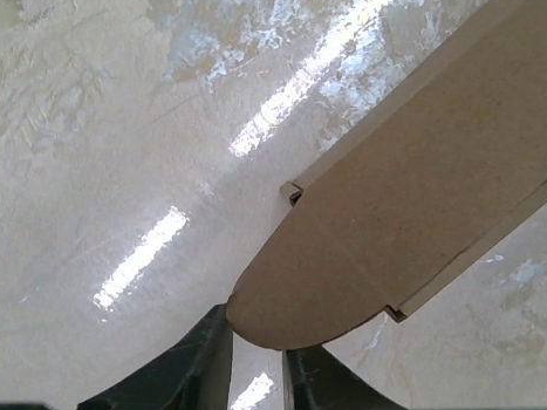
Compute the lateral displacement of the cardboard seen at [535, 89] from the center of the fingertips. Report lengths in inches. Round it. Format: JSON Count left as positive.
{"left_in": -3}
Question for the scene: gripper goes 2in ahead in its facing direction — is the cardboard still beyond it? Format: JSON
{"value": false}
